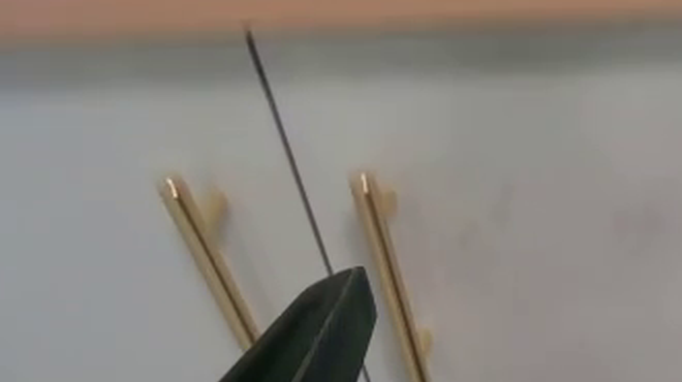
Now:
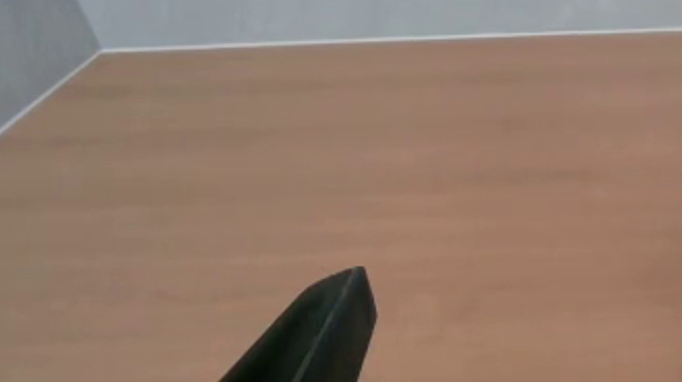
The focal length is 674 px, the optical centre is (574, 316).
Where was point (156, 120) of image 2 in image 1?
out of view
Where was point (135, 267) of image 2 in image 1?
out of view
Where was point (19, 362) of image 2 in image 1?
out of view
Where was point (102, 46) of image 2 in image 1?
out of view
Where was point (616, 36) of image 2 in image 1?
out of view
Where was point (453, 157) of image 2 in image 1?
out of view
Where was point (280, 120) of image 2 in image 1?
out of view
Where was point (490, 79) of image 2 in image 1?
out of view
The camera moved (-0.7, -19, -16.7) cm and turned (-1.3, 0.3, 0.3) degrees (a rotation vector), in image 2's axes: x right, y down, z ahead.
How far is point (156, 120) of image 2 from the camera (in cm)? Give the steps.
Match in image 1: out of view, so can't triangulate
Estimated depth ≈ 68.4 cm
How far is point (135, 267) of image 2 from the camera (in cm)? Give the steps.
Match in image 1: out of view, so can't triangulate
Estimated depth ≈ 51.1 cm
